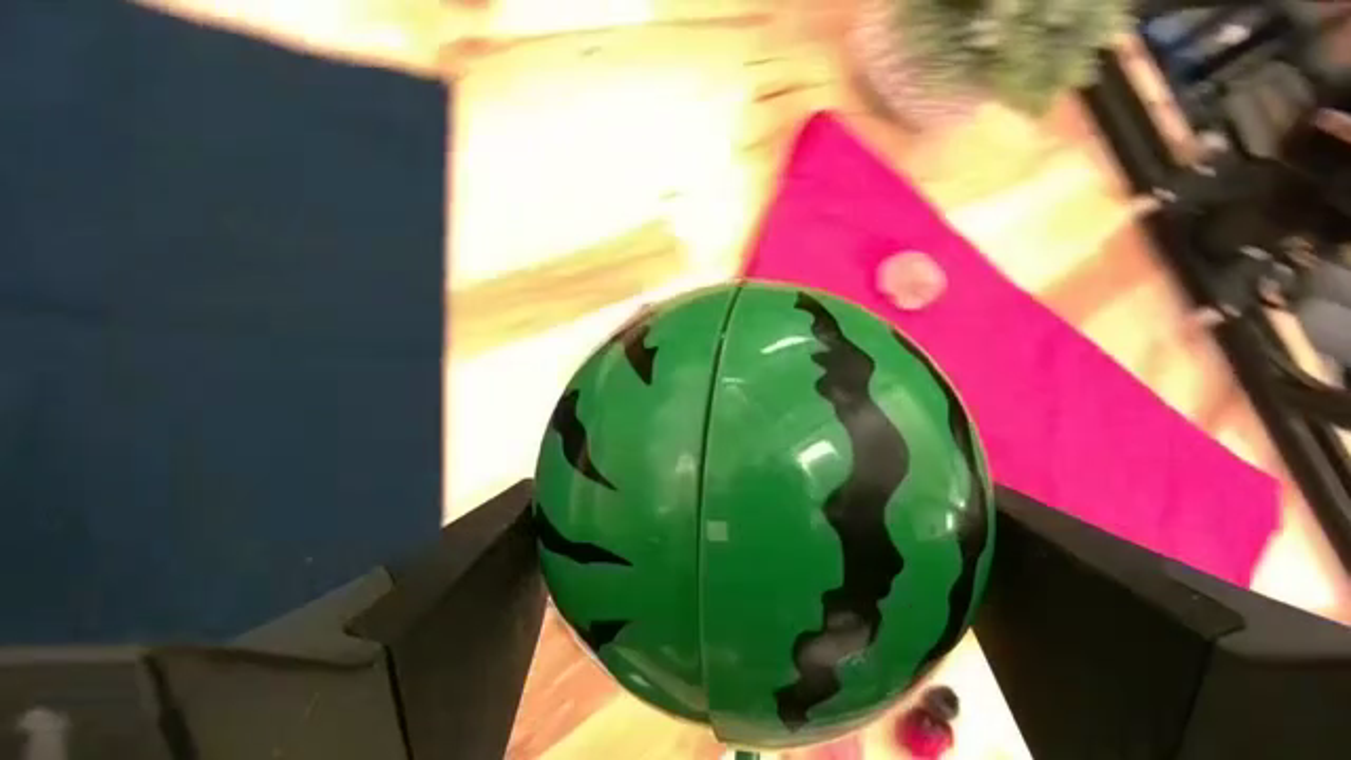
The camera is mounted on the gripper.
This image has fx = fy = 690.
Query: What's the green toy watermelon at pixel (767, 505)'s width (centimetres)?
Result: 5.4
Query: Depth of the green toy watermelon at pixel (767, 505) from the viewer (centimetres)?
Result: 7.2
